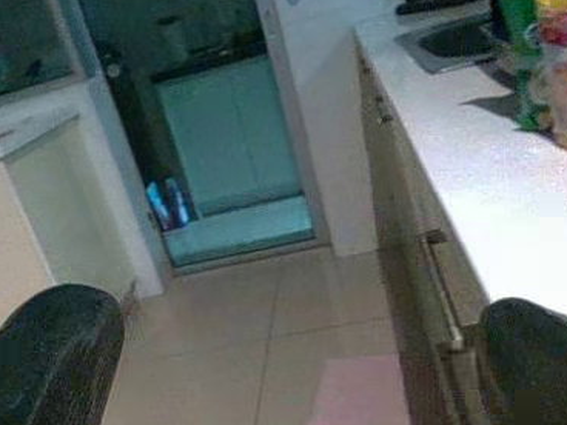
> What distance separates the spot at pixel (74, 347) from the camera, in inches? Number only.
3.0
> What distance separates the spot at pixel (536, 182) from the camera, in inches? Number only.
17.5
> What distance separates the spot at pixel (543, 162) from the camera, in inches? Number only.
18.7
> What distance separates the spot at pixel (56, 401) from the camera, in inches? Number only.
2.7
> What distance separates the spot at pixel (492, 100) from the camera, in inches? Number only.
26.3
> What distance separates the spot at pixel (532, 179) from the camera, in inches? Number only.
17.7
